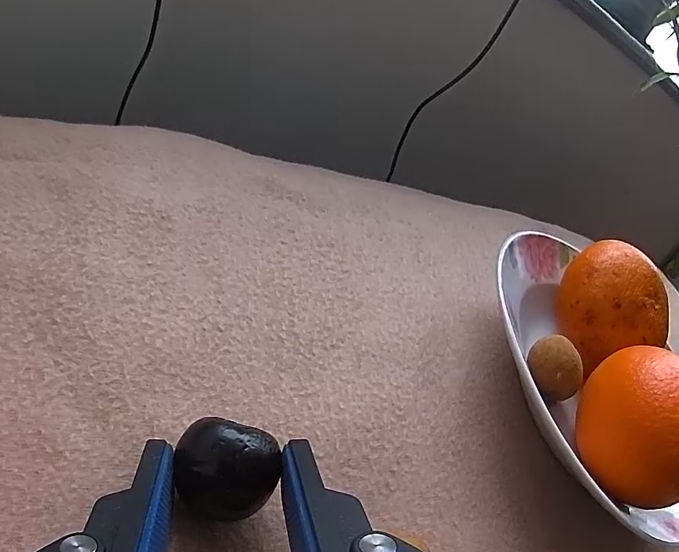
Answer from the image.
Q1. Could you check which is nearer to the camera, pixel (59, 519) or pixel (578, 184)?
A1. Out of pixel (59, 519) and pixel (578, 184), closest to the camera is pixel (59, 519).

Q2. Give the depth of pixel (590, 105) relative to the camera. [meters] Round it.
A2. The photo places pixel (590, 105) at a depth of 0.48 meters.

Q3. Is pixel (455, 440) or is pixel (443, 202) the farther one from the camera?
A3. In terms of distance to the camera, between pixel (455, 440) and pixel (443, 202) the larger belongs to pixel (443, 202).

Q4. Please report the distance between the lens and pixel (611, 212). [meters] Round it.
A4. The depth of pixel (611, 212) is 0.63 meters.

Q5. the depth at pixel (416, 264)? [meters] Round it.
A5. Pixel (416, 264) is at a depth of 0.24 meters.

